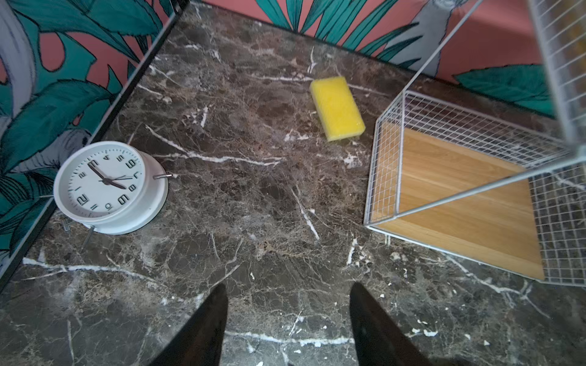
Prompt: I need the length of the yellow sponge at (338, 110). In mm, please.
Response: 118

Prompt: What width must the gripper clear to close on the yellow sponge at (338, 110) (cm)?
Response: 7.2

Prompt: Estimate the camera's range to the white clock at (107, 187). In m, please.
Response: 0.261

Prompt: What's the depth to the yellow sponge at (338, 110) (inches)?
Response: 14.6

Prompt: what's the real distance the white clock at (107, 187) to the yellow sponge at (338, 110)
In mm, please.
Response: 360

